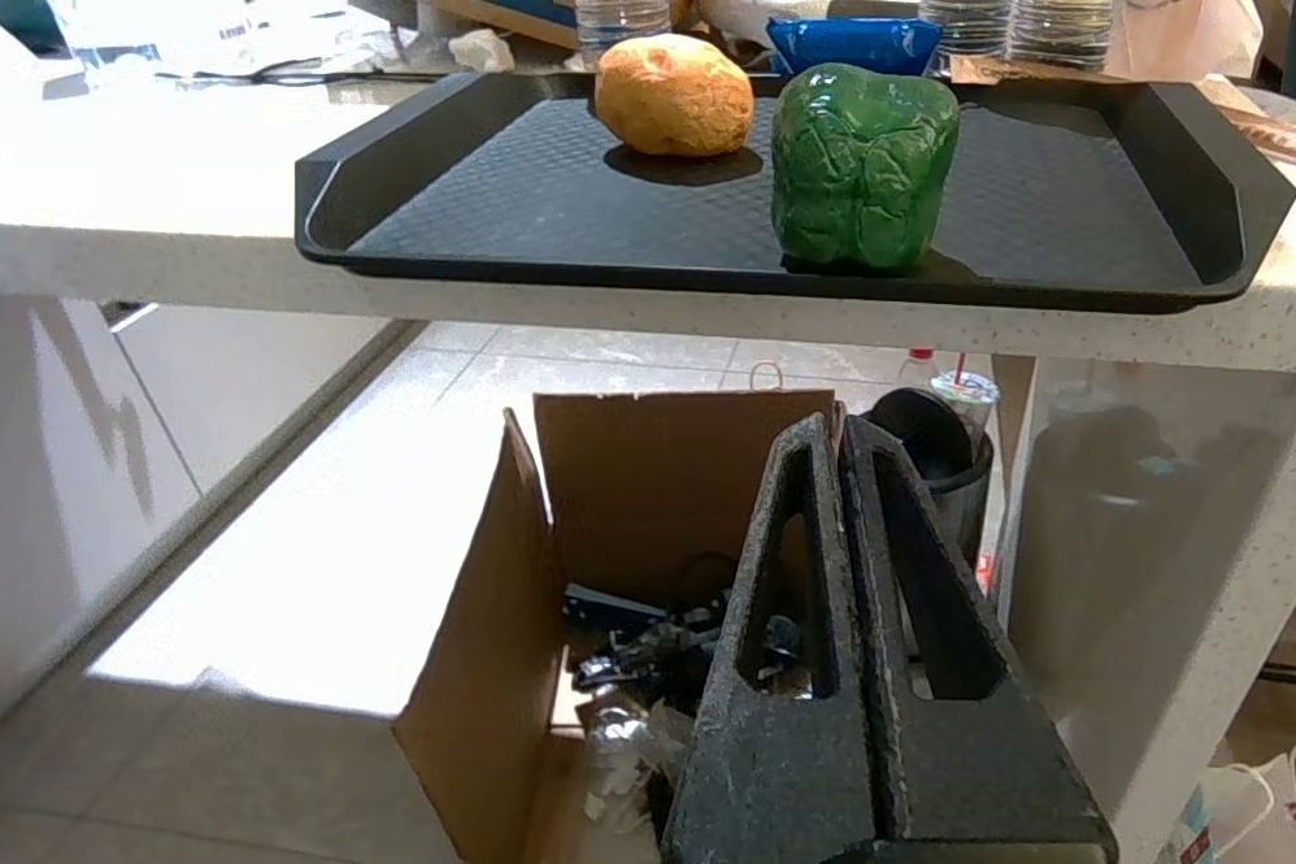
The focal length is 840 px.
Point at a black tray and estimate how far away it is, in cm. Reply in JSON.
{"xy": [1116, 209], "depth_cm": 43.6}
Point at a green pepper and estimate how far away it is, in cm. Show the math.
Location: (861, 121)
Edges: (842, 264), (874, 73)
Span in the image = √((874 - 842)² + (264 - 73)²) = 194 px
Actual span ≈ 7.6 cm
Distance from the camera = focal length × actual span / span in the image = 840 × 7.6 / 194 = 32.9 cm
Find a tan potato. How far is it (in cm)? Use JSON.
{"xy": [672, 88], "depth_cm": 48.7}
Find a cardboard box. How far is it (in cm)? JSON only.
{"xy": [653, 459], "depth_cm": 116.2}
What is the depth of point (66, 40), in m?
0.665
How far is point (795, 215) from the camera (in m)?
0.355
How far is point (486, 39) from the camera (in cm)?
67.9
